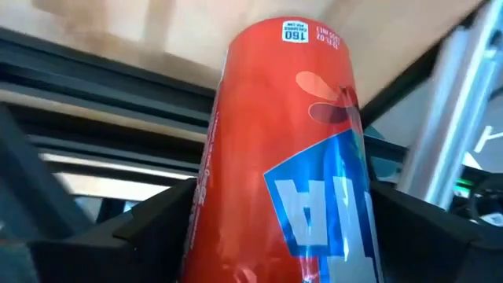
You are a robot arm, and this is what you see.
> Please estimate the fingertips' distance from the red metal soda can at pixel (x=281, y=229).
about 4.1 cm
